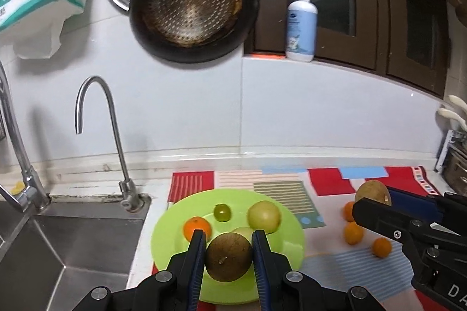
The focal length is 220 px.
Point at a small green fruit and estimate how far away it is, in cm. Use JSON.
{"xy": [222, 213], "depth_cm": 33.1}
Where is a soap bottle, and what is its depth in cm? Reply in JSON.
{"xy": [301, 24], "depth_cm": 31.9}
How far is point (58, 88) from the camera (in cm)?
33.3
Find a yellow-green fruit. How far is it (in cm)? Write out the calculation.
Position in the image: (264, 216)
Edge pixels: (247, 211), (281, 221)
Span in the image = √((281 − 247)² + (221 − 211)²) = 35 px
True span ≈ 5.1 cm
Depth = focal length × true span ÷ span in the image = 220 × 5.1 ÷ 35 = 32.1 cm
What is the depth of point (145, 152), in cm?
44.1
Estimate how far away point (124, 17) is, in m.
0.28
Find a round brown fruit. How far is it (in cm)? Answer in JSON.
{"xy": [229, 258], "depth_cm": 10.3}
